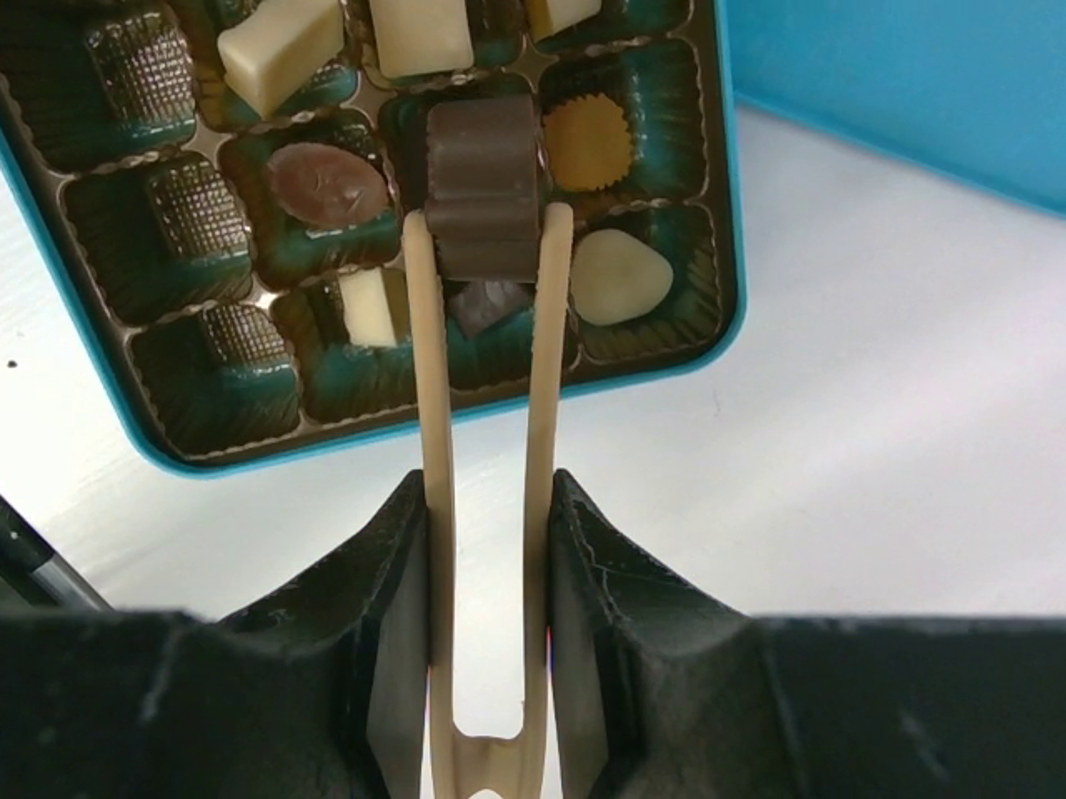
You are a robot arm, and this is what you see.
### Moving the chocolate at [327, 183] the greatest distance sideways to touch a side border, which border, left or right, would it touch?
Right

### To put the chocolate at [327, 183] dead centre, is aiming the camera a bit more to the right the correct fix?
No

